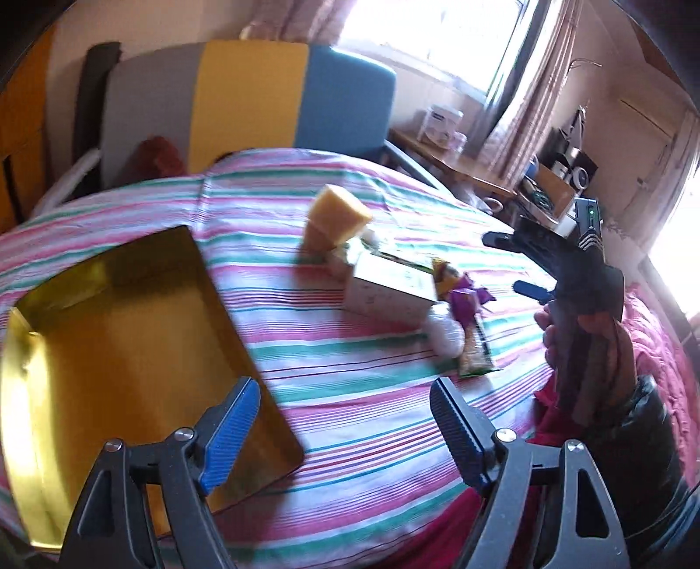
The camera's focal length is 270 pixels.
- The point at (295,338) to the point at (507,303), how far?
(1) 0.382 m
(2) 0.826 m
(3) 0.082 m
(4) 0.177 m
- 1
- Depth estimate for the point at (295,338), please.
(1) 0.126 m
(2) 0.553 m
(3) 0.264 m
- 3
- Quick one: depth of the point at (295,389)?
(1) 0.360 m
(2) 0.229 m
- 2
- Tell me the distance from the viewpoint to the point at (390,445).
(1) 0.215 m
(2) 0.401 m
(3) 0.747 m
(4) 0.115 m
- 1
